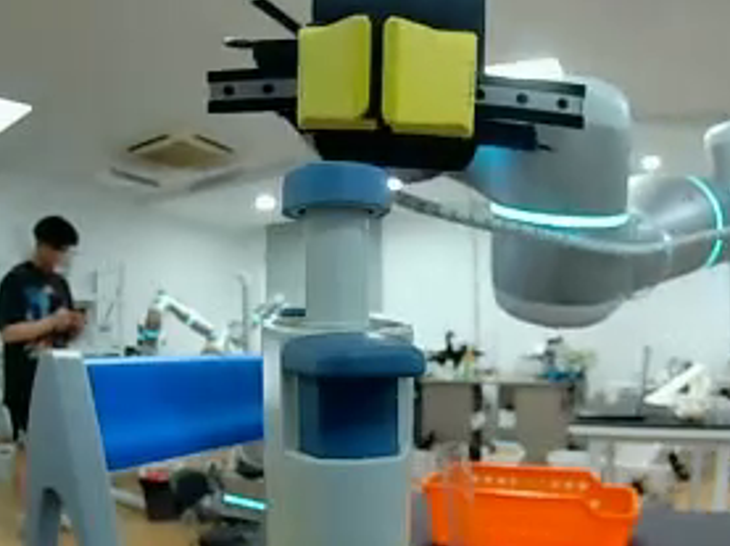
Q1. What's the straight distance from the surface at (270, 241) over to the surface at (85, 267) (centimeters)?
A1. 239.2 cm.

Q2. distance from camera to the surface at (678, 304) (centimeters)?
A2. 482.0 cm.

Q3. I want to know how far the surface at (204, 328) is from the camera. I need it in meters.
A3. 3.043 m.

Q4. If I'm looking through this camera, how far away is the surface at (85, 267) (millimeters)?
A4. 4787 mm.

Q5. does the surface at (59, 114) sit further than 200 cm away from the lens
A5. Yes.

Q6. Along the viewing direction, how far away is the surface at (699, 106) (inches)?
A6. 130.8 in.

